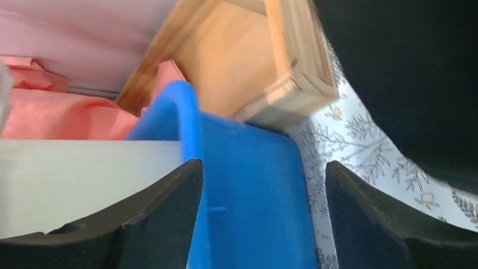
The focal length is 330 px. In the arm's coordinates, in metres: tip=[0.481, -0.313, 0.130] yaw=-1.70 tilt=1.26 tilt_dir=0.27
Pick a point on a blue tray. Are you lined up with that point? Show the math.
Blue tray: pixel (253, 265)
Spot straight below the gripper: (401, 173)
Error right in the image ≈ -0.065 m
Error up in the image ≈ -0.060 m
Image right, in the arm's axes = (cos(yaw), sin(yaw)) = (cos(-1.70), sin(-1.70)) = (-0.129, -0.992)
Image up, in the arm's axes = (-sin(yaw), cos(yaw)) = (0.992, -0.129)
Move = error right * image right + error up * image up = -0.065 * (-0.129, -0.992) + (-0.060) * (0.992, -0.129) = (-0.051, 0.072) m
Goal = tip + move = (0.481, -0.313) + (-0.051, 0.072) = (0.430, -0.241) m
Length of the move = sqrt((-0.051)^2 + 0.072^2) = 0.088 m
Lined up (within 0.02 m)? 0.088 >= 0.02, so no
